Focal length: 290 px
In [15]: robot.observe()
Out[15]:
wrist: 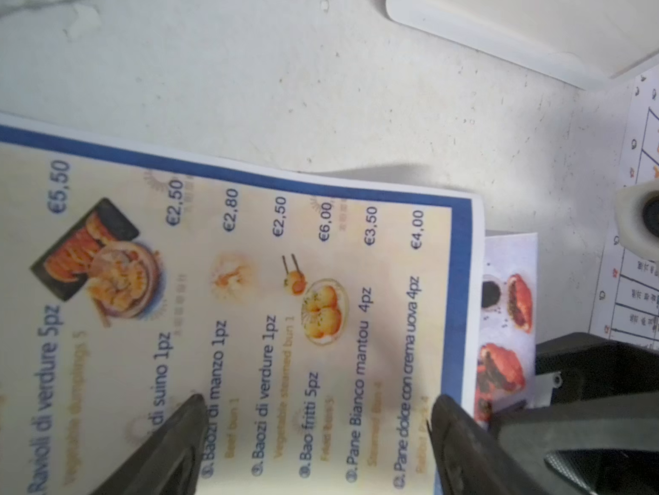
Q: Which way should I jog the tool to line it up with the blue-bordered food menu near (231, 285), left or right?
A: left
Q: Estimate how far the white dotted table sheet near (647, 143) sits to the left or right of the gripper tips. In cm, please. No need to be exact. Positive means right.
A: 24
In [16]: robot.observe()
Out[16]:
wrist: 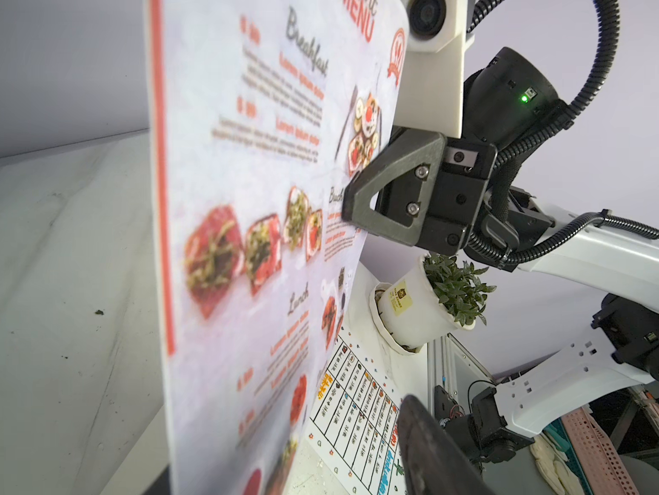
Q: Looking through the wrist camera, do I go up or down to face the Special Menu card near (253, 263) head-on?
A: up
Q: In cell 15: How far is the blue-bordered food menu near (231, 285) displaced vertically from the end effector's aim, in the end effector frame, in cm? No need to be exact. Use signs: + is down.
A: -3
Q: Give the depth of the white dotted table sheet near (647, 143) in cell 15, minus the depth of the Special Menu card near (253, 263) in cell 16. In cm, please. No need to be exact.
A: 14
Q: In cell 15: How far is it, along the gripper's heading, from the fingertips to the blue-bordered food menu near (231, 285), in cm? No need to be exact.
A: 2
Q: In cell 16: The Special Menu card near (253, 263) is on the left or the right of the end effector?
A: left
